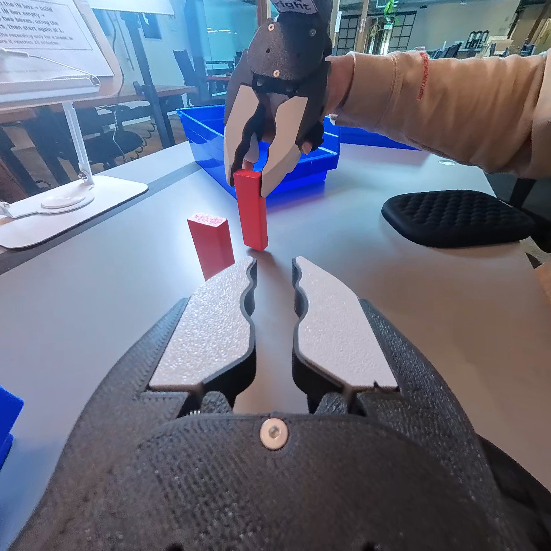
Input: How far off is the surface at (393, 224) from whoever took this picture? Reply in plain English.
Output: The camera is 0.33 meters from the surface at (393, 224).
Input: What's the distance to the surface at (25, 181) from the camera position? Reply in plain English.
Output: I'd say 1.42 meters.
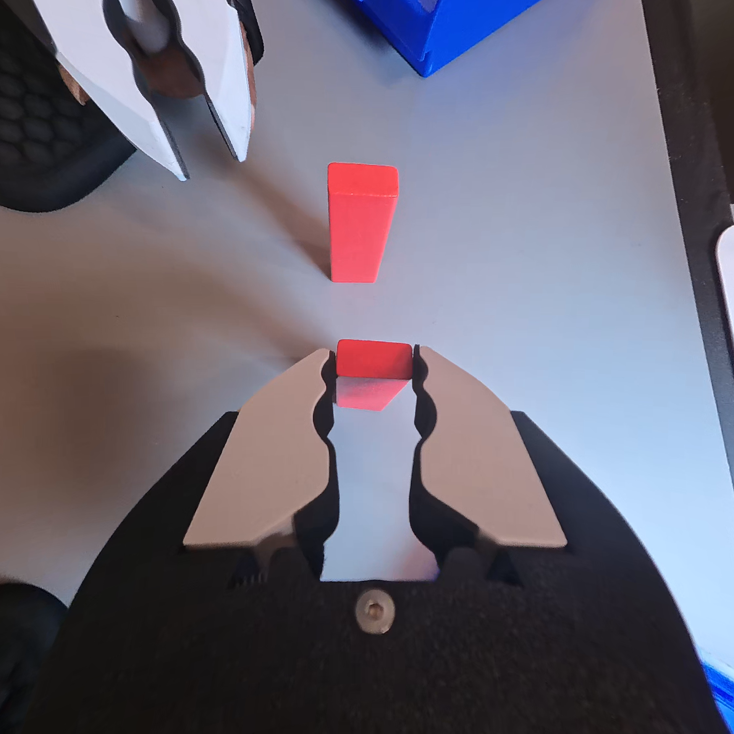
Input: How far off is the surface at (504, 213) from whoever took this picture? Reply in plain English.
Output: The camera is 0.25 meters from the surface at (504, 213).
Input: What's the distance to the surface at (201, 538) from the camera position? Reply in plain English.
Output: I'd say 0.06 meters.
